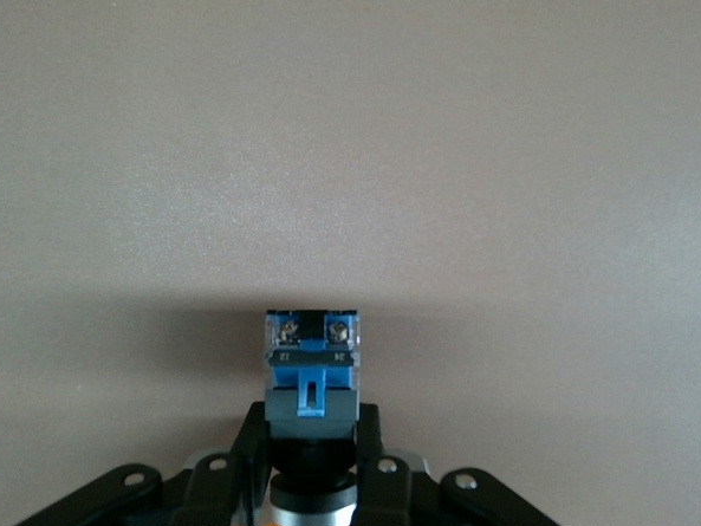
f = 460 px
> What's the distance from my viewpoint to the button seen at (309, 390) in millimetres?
roughly 136 millimetres
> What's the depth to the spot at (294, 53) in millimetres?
roughly 184 millimetres
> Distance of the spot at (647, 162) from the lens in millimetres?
roughly 207 millimetres
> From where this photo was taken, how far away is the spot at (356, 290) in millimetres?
roughly 186 millimetres
